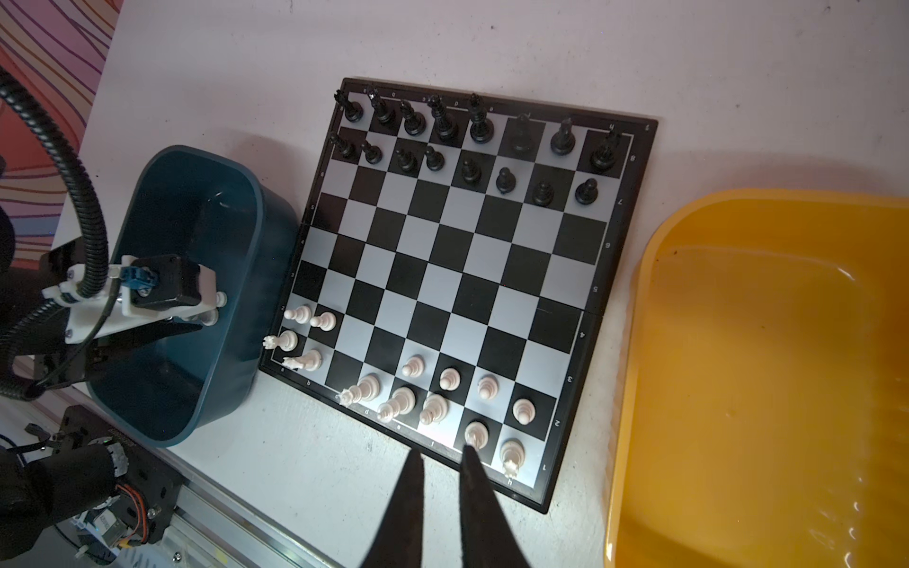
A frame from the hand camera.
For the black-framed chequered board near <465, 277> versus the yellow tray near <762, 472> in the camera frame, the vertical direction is up.
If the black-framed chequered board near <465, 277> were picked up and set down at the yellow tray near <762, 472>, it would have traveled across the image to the right.
